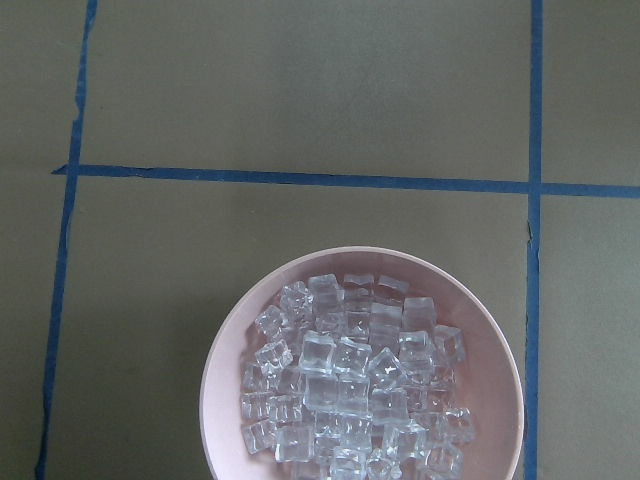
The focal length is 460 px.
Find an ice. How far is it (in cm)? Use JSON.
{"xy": [258, 435], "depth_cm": 33.5}
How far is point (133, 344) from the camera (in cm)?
39.9
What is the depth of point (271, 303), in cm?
33.8
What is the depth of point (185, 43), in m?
0.421
